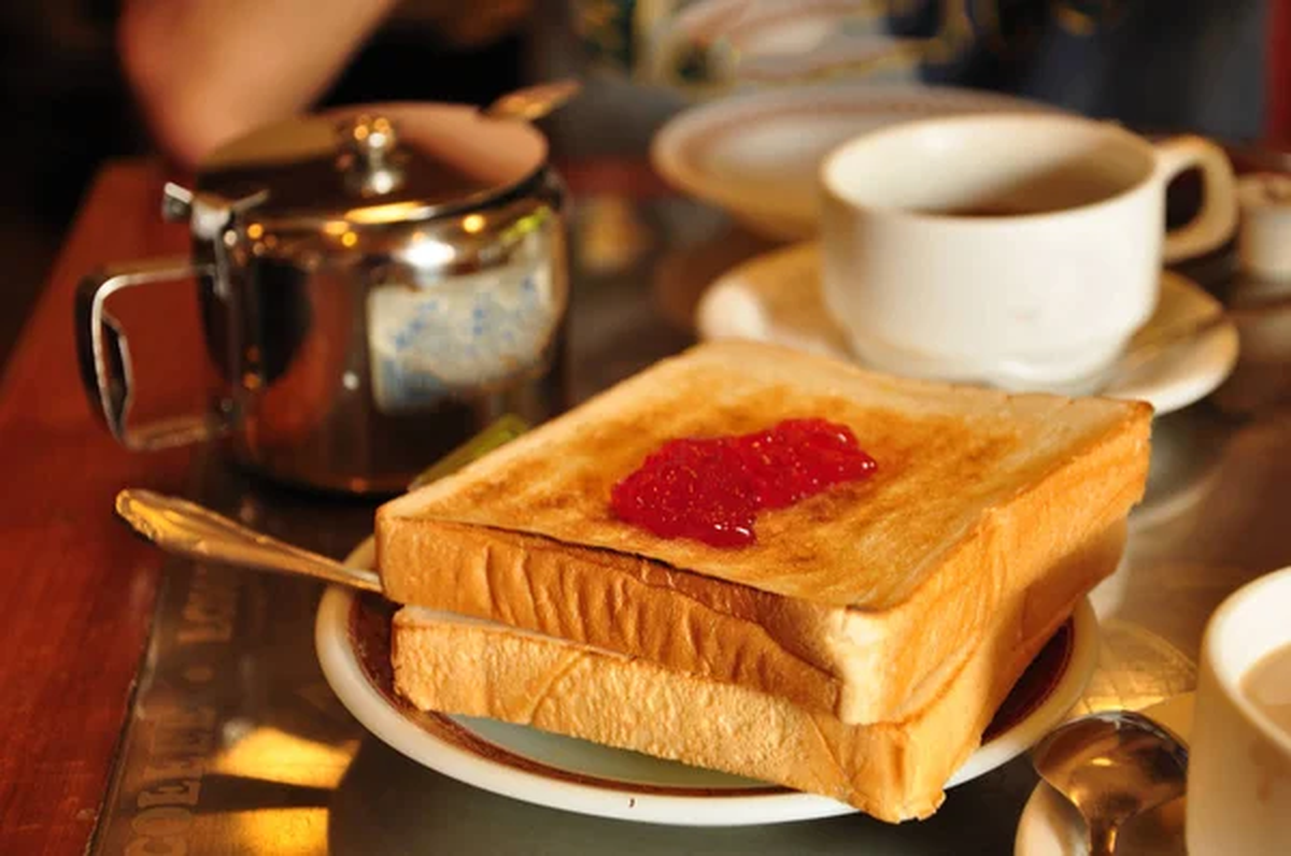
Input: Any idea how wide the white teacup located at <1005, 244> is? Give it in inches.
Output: Something like 2.8 in.
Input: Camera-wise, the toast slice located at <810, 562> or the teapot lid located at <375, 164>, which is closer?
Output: I'd say the toast slice.
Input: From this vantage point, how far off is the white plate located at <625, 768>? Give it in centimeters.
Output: I'd estimate 49.3 cm.
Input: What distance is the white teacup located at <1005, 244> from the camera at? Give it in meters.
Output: Estimated at 0.621 m.
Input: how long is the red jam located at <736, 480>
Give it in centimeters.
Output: 5.3 cm end to end.
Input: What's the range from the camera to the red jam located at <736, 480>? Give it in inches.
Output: Around 20.2 in.
